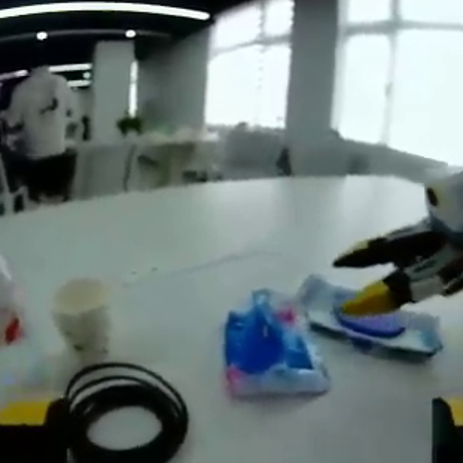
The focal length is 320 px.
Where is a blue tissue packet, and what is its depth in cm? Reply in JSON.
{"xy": [271, 352], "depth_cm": 32.5}
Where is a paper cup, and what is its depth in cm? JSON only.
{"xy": [82, 317], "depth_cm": 26.5}
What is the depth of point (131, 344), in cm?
34.4
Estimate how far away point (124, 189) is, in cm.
167.9
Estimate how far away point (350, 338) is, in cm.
37.1
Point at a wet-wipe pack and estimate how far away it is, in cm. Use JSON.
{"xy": [383, 329], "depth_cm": 37.4}
